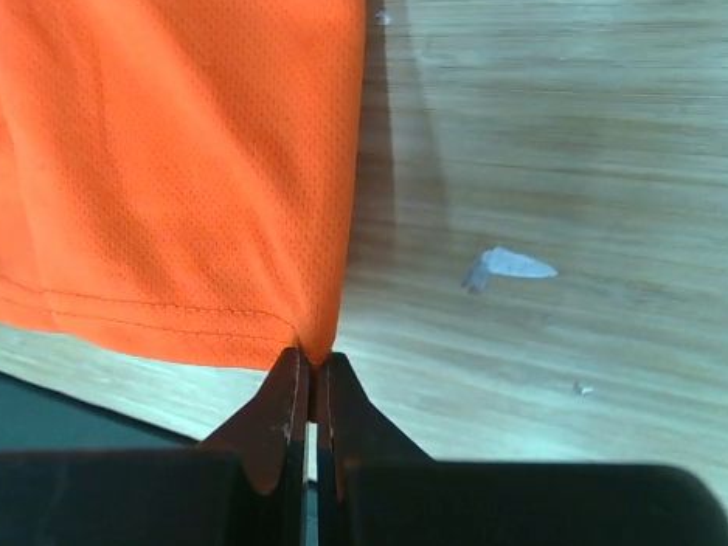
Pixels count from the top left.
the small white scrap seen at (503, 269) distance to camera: 0.144 meters.
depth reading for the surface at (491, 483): 0.034 meters.
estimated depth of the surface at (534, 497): 0.033 meters.
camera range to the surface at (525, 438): 0.164 meters.
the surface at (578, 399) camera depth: 0.152 meters.
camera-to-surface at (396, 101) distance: 0.137 meters.
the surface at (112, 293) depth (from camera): 0.170 meters.
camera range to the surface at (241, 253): 0.158 meters.
